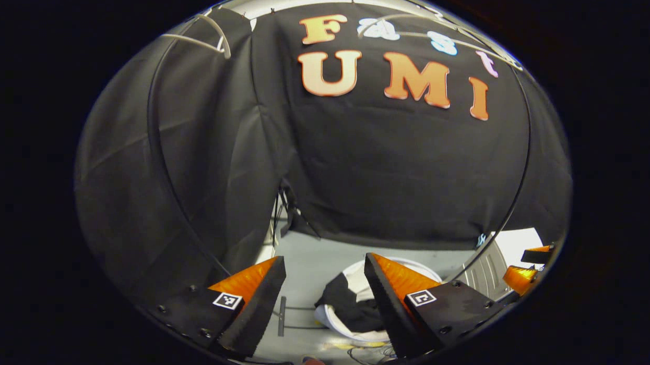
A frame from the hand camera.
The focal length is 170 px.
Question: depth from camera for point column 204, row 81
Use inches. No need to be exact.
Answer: Looking through the camera, point column 204, row 81 is about 17 in away.

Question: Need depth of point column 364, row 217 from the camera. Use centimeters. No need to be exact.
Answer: The range from the camera to point column 364, row 217 is 103 cm.

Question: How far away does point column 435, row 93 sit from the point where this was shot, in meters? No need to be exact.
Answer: The z-distance from the camera to point column 435, row 93 is 0.58 m.

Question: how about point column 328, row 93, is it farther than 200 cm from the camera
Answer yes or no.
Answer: no

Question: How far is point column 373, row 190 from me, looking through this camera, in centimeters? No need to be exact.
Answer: In camera coordinates, point column 373, row 190 has a depth of 93 cm.

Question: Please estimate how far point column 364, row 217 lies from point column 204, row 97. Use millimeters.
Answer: Point column 364, row 217 and point column 204, row 97 sit about 1148 mm from each other.

